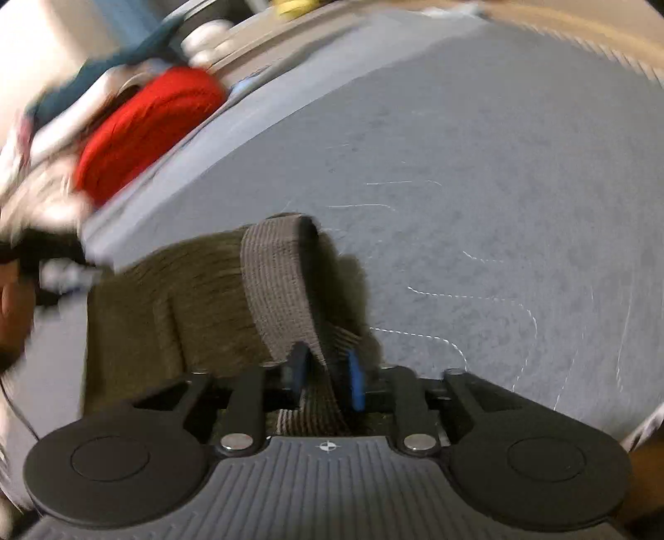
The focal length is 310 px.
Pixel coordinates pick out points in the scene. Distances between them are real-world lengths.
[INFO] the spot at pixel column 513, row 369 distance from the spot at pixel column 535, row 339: 2.4 cm
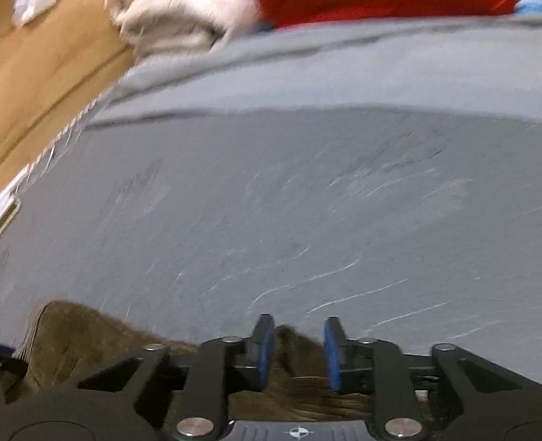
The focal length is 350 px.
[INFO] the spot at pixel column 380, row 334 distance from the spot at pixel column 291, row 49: 63.9 cm
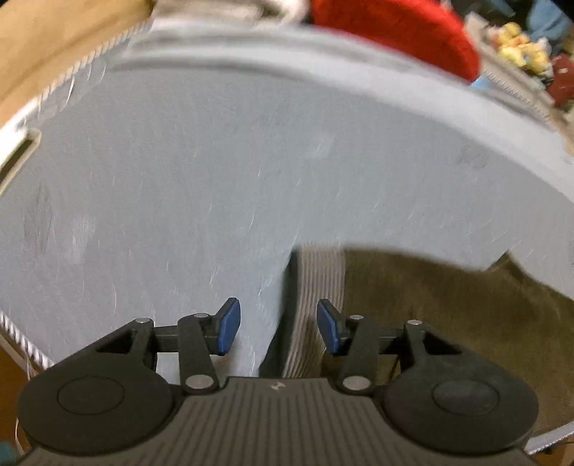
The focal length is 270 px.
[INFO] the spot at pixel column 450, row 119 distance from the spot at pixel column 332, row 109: 31.2 cm
